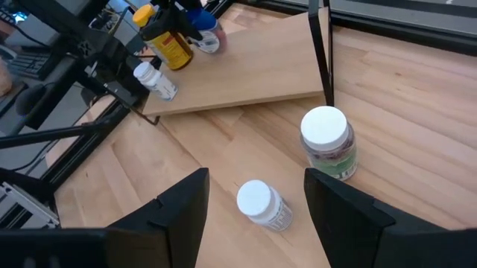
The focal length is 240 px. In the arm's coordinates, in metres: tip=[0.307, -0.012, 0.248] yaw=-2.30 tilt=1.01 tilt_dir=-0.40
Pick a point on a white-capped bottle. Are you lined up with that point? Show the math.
White-capped bottle: at (153, 79)
Spot straight below the gripper: (340, 249)
Offset right in the image ≈ -0.269 m
Offset up in the image ≈ 0.311 m
Image right, in the arm's axes = (cos(yaw), sin(yaw)) = (cos(-2.30), sin(-2.30)) = (-0.666, -0.746)
Image up, in the arm's axes = (-sin(yaw), cos(yaw)) = (0.746, -0.666)
Move = offset right × image right + offset up × image up = -0.269 × (-0.666, -0.746) + 0.311 × (0.746, -0.666) = (0.411, -0.006) m
Goal = tip + move = (0.307, -0.012) + (0.411, -0.006) = (0.718, -0.018) m
Distance to move = √(0.411² + (-0.006)²) = 0.411 m
Lined up (within 0.02 m)? 0.411 ≥ 0.02, so no
